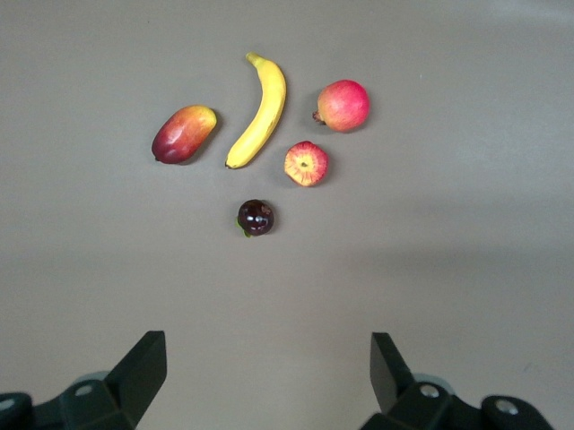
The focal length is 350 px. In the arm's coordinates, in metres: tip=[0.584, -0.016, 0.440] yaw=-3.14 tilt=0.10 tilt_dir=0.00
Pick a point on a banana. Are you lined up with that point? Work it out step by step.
Banana: pixel (256, 134)
Where the gripper would land: (310, 231)
Offset right in the picture ~ -0.082 m
Offset up in the picture ~ 0.162 m
Picture right, in the arm's axes = (cos(yaw), sin(yaw)) = (cos(-3.14), sin(-3.14)) = (-1.000, -0.002)
Picture up, in the arm's axes = (-sin(yaw), cos(yaw)) = (0.002, -1.000)
Move = offset right * picture right + offset up * picture up = -0.082 * (-1.000, -0.002) + 0.162 * (0.002, -1.000) = (0.082, -0.162) m
Goal = tip + move = (0.584, -0.016) + (0.082, -0.162) = (0.666, -0.178) m
Distance to move = sqrt(0.082**2 + (-0.162)**2) = 0.182 m
Lined up (within 0.02 m)? 0.182 >= 0.02, so no
